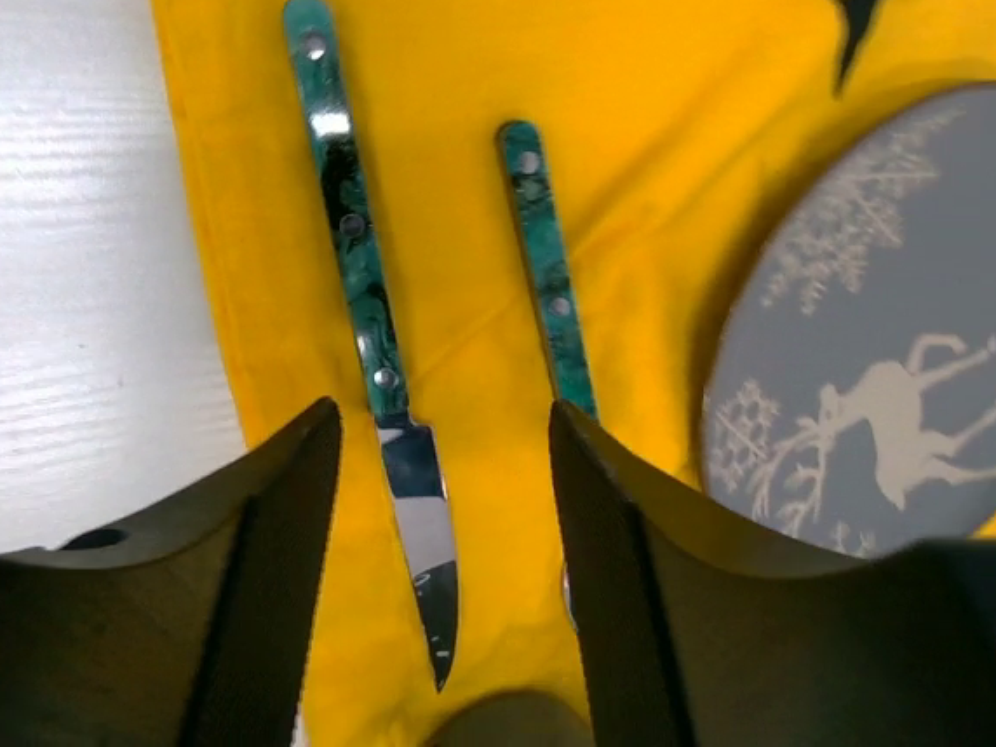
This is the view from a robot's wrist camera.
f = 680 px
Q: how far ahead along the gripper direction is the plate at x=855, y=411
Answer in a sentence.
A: The axial distance from the jaws to the plate at x=855, y=411 is 71 mm.
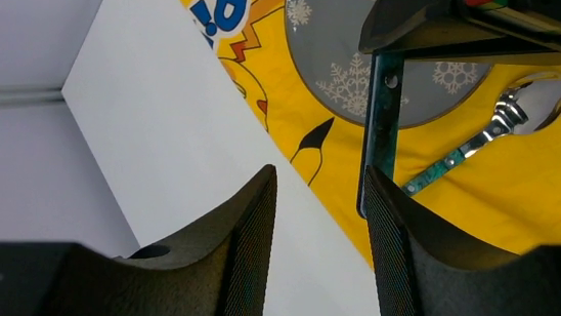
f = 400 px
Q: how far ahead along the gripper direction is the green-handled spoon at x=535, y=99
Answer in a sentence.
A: The axial distance from the jaws to the green-handled spoon at x=535, y=99 is 124 mm.
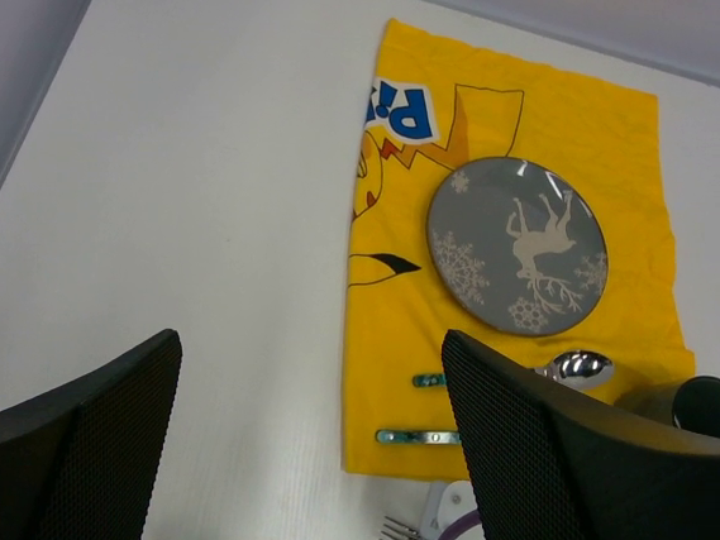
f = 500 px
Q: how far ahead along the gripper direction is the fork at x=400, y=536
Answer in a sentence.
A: The axial distance from the jaws to the fork at x=400, y=536 is 29 mm.
